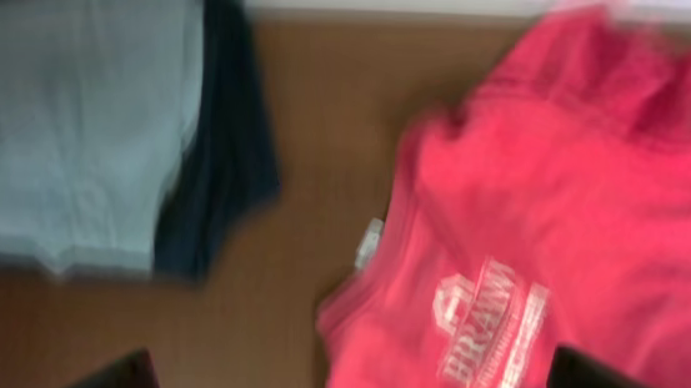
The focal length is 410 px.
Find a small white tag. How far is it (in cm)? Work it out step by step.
Pixel: (367, 248)
Endpoints: (358, 268), (380, 220)
Span in the image = √((380 − 358)² + (268 − 220)²) = 53 px
Physical span ≈ 4.8 cm
Distance from the camera = focal length × physical span / span in the image = 410 × 4.8 / 53 = 37.1 cm
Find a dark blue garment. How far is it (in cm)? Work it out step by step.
Pixel: (228, 172)
Endpoints: (203, 278), (252, 45)
Span in the image = √((252 − 203)² + (278 − 45)²) = 238 px
Physical span ≈ 21.1 cm
Distance from the camera = focal length × physical span / span in the image = 410 × 21.1 / 238 = 36.3 cm
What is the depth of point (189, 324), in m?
0.350
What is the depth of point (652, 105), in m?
0.363
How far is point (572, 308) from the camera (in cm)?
34.2
